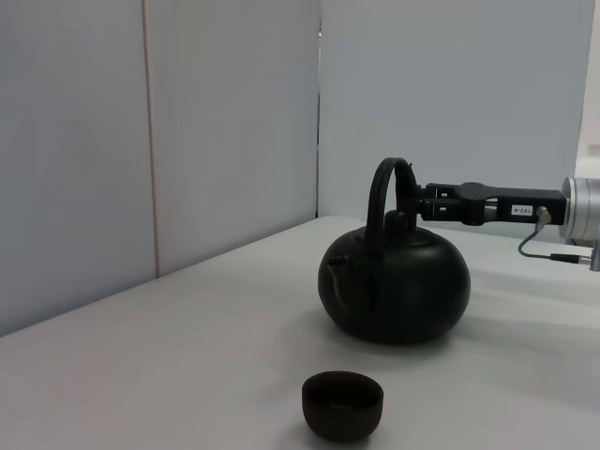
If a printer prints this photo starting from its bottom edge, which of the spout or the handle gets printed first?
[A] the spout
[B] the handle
A
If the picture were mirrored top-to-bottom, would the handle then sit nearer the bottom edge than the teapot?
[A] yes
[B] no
A
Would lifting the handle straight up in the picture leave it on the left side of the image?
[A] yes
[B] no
B
